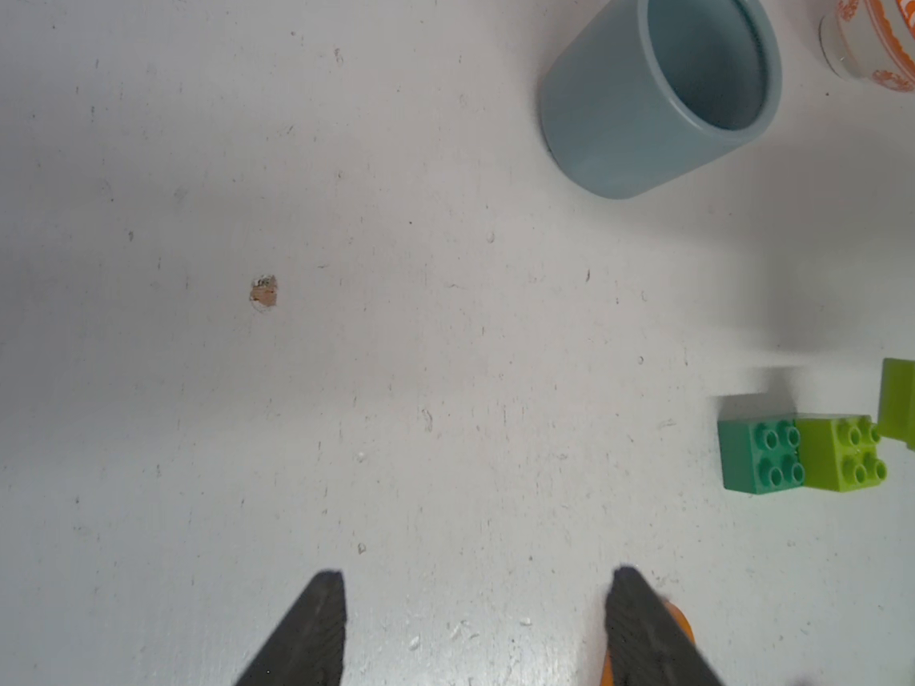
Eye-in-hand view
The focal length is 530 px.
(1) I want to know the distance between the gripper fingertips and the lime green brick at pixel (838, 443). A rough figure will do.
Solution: 25 centimeters.
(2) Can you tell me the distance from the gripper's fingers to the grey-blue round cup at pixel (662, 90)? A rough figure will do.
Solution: 17 centimeters.
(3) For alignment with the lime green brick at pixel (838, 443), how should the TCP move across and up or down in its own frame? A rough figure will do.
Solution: Right 19 centimeters, down 9 centimeters.
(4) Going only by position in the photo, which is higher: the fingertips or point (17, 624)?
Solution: The fingertips.
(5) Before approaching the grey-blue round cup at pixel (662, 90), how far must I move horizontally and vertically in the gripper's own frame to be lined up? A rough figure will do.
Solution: Right 8 centimeters, up 6 centimeters.
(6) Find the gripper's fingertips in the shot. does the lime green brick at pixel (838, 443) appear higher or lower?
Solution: Higher.
